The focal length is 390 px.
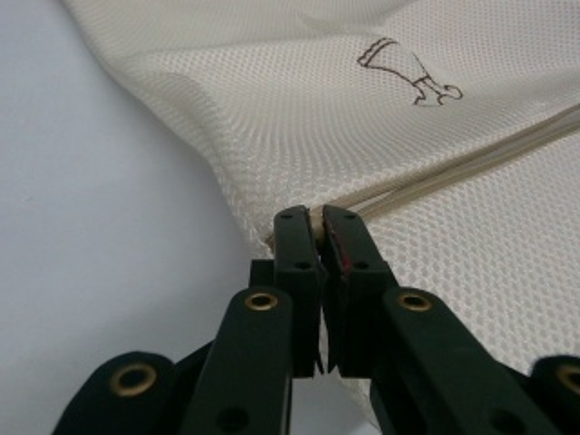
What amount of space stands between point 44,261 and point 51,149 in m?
0.071

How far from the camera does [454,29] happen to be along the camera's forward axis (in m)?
0.318

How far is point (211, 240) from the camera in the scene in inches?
7.77

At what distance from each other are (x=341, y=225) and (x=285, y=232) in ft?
0.047

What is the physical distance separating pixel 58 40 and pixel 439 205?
0.271 m

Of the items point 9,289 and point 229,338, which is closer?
point 229,338

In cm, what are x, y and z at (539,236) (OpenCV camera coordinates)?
(11.7, 0.9, 18.8)

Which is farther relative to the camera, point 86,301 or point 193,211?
point 193,211

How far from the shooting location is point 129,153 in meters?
0.220

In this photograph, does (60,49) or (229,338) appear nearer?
(229,338)

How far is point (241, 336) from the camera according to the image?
6.4cm

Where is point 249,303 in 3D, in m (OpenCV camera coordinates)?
(-0.008, 0.016, 0.072)

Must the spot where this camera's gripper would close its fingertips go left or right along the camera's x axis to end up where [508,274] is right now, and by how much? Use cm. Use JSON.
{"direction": "right", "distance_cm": 8.8}

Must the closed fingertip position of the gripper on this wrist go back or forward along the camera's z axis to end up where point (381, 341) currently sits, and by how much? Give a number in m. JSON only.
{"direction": "back", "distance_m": 0.040}

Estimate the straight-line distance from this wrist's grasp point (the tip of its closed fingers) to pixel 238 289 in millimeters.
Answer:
82

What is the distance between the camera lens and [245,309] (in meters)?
0.071

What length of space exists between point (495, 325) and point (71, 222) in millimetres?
191

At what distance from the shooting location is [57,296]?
0.536ft

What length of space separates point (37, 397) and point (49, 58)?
0.708ft

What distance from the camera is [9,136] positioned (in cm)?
20.8

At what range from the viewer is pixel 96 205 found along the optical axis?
194mm

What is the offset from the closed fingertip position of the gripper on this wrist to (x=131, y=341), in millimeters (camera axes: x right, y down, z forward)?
(-71, 44, 46)

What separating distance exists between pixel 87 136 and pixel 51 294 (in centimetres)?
9.8

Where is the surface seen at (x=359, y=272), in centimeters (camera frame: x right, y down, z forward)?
(1.4, 1.1, 7.8)

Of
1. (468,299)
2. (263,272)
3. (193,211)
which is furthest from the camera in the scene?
(193,211)

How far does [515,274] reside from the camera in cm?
17.1

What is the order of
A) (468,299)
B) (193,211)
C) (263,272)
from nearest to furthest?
1. (263,272)
2. (468,299)
3. (193,211)
